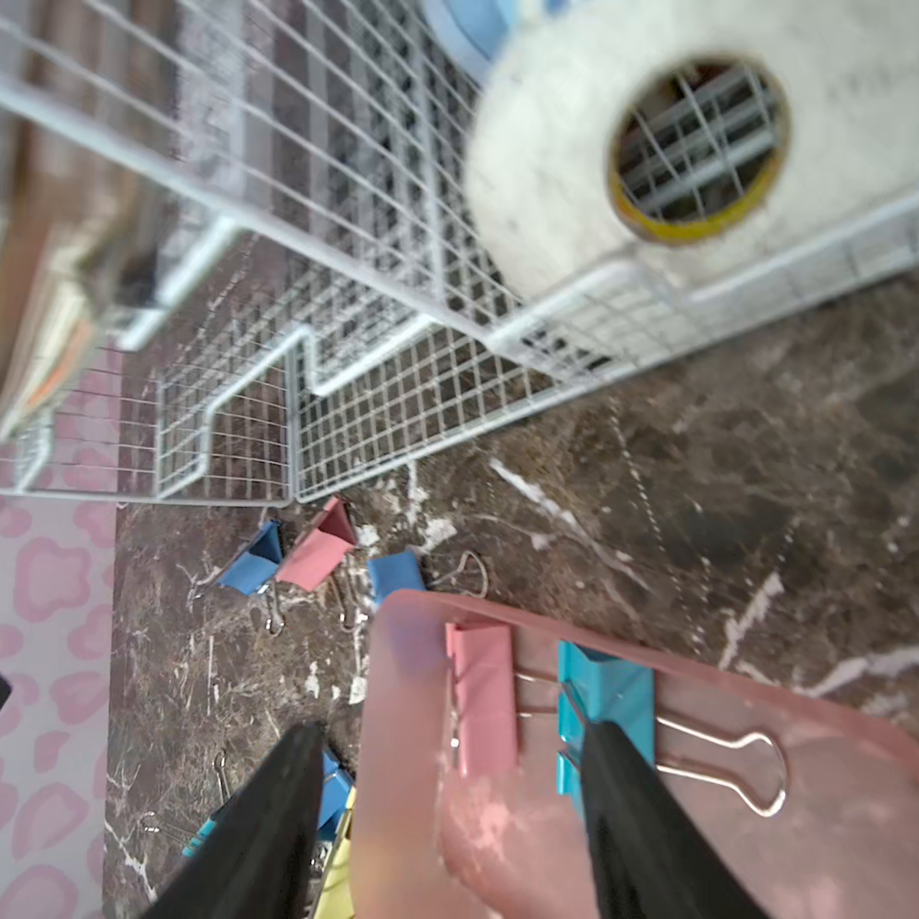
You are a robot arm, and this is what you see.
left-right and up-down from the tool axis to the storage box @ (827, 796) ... 11 centimeters to the right / 5 centimeters down
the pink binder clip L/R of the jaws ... Right
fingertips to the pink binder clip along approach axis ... 8 centimeters
